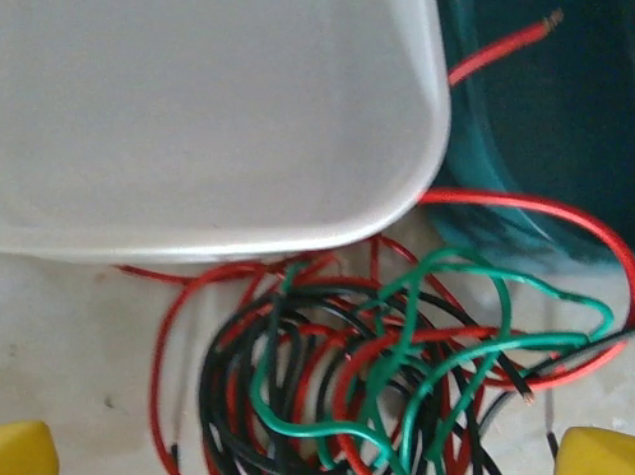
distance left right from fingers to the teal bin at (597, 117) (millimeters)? right by 148
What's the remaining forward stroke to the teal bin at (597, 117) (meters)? 0.192
